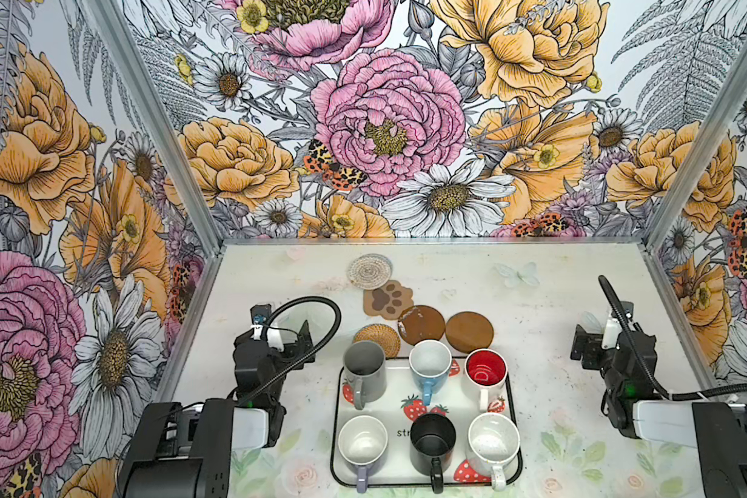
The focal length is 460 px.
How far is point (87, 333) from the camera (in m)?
0.796
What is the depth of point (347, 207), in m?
1.207
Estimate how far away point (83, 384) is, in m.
0.787
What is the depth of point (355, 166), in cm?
110.9
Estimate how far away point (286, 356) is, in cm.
85.2
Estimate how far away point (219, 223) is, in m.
1.251
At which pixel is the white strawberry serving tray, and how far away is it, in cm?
(456, 398), 95.1 cm
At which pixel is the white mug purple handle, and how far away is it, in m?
(363, 441), 0.875 m
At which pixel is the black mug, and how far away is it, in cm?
(433, 436), 87.9 cm
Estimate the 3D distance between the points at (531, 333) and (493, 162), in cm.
41.5
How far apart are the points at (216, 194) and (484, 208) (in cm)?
69.2
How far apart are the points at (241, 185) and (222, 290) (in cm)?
26.7
